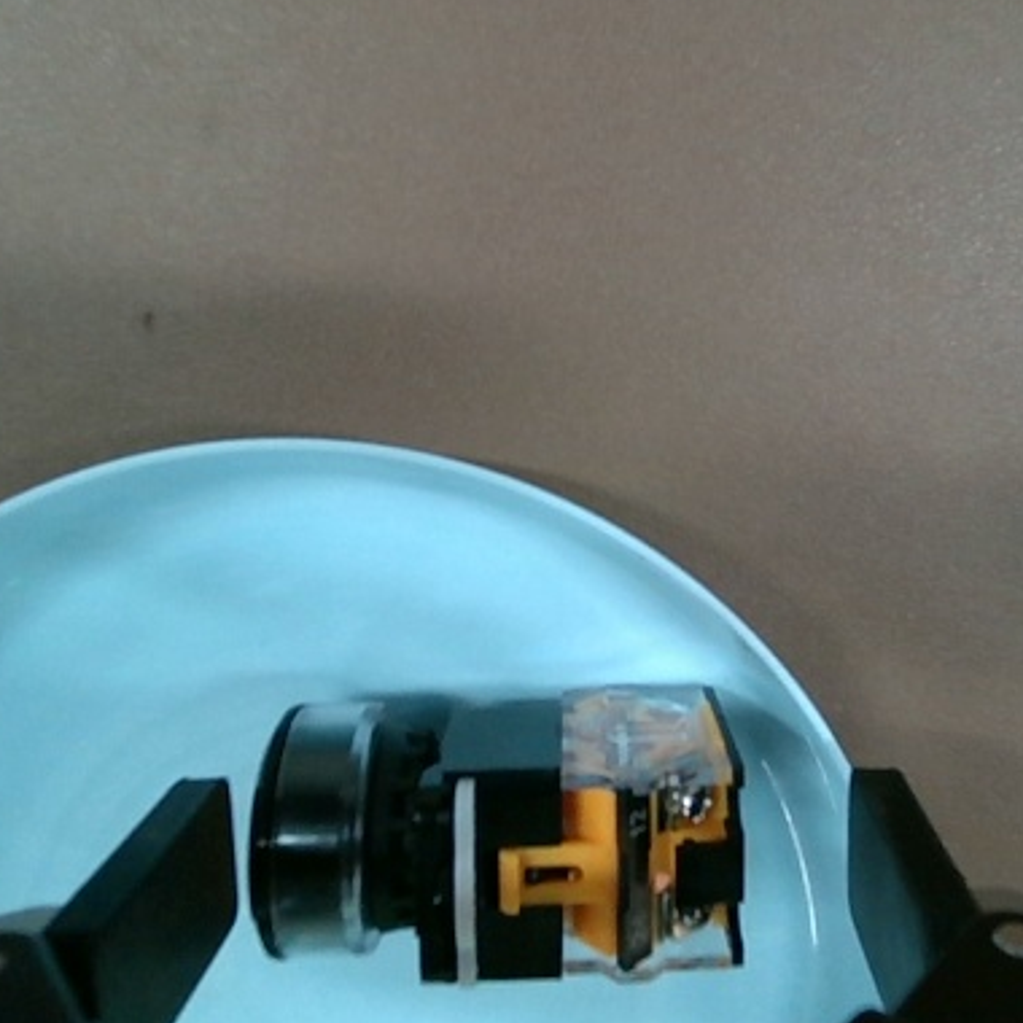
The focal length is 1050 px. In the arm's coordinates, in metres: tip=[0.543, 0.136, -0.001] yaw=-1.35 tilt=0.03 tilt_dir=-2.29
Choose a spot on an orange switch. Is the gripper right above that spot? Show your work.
Orange switch: pixel (512, 833)
Spot straight below the gripper: (548, 793)
Gap right in the picture ≈ -0.003 m
Gap up in the picture ≈ 0.009 m, after correcting for the viewing angle (in raw pixels, the point is below the landing spot)
Picture right, in the arm's axes = (cos(yaw), sin(yaw)) = (cos(-1.35), sin(-1.35)) = (0.219, -0.976)
Picture up, in the arm's axes = (-sin(yaw), cos(yaw)) = (0.976, 0.219)
Move = gap right × picture right + gap up × picture up = -0.003 × (0.219, -0.976) + 0.009 × (0.976, 0.219) = (0.008, 0.005) m
Goal = tip + move = (0.543, 0.136) + (0.008, 0.005) = (0.551, 0.141) m
Distance to move = √(0.008² + 0.005²) = 0.009 m
Lined up (within 0.02 m)? 0.009 < 0.02, so yes
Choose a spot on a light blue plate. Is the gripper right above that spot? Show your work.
Light blue plate: pixel (71, 633)
Spot straight below the gripper: (548, 793)
Gap right in the picture ≈ -0.074 m
Gap up in the picture ≈ 0.026 m
Picture right, in the arm's axes = (cos(yaw), sin(yaw)) = (cos(-1.35), sin(-1.35)) = (0.219, -0.976)
Picture up, in the arm's axes = (-sin(yaw), cos(yaw)) = (0.976, 0.219)
Move = gap right × picture right + gap up × picture up = -0.074 × (0.219, -0.976) + 0.026 × (0.976, 0.219) = (0.009, 0.078) m
Goal = tip + move = (0.543, 0.136) + (0.009, 0.078) = (0.552, 0.214) m
Distance to move = √(0.009² + 0.078²) = 0.079 m
Lined up (within 0.02 m)? 0.079 ≥ 0.02, so no
